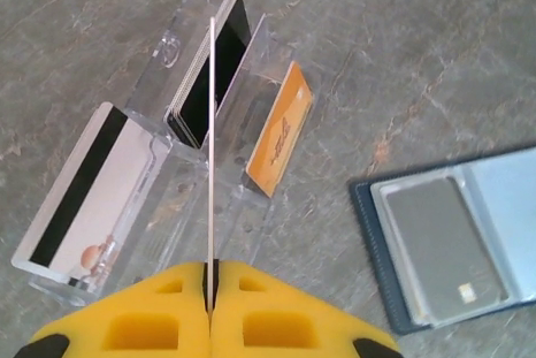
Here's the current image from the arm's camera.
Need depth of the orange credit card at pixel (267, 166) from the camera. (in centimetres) 30.6
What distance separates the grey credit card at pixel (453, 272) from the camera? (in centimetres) 30.1
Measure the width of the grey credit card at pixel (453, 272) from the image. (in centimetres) 5.6
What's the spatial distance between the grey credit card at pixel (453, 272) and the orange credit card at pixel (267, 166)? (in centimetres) 14.3
